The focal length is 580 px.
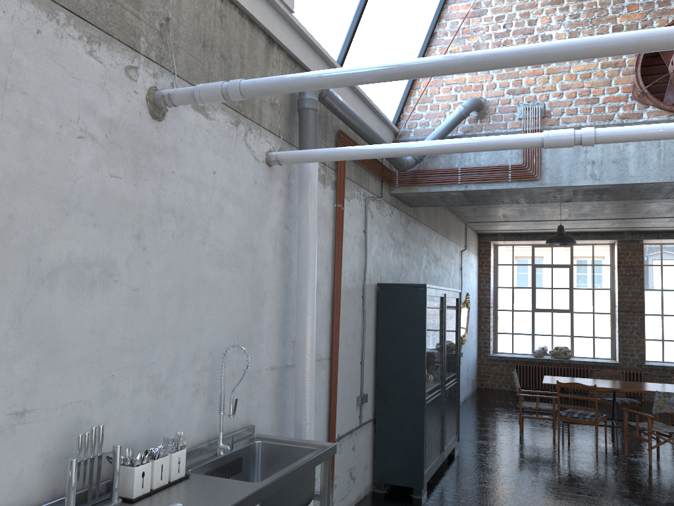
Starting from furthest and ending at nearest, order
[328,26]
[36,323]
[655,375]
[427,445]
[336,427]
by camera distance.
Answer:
[655,375] > [427,445] > [336,427] > [328,26] > [36,323]

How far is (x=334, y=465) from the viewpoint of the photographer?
17.5 feet

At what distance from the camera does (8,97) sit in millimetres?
2253

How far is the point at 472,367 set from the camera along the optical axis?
13828 millimetres

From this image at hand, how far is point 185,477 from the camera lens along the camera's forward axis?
2.98 metres

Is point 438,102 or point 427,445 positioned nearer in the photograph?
point 427,445

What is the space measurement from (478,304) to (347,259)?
32.2ft

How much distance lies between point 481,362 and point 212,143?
12482 millimetres

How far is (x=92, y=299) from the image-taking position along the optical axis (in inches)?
104

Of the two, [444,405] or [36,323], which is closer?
[36,323]

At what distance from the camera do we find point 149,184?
3.02m

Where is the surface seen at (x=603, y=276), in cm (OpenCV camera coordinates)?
(666, 58, 1460)

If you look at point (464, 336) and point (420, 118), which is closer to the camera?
point (420, 118)

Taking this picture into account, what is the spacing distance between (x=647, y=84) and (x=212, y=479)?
635 cm

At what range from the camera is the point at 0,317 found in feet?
7.28

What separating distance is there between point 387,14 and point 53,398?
16.7 feet

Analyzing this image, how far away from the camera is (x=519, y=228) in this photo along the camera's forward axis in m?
13.8

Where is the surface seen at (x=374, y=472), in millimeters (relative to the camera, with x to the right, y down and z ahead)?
(419, 2424, 6466)

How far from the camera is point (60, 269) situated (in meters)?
2.49

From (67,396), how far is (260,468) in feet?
5.35

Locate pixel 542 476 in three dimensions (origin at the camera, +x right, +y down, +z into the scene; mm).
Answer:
(2520, 2747, 7175)

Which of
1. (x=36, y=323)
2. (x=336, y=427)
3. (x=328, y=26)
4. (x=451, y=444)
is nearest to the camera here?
(x=36, y=323)

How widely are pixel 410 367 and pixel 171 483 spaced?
3891mm
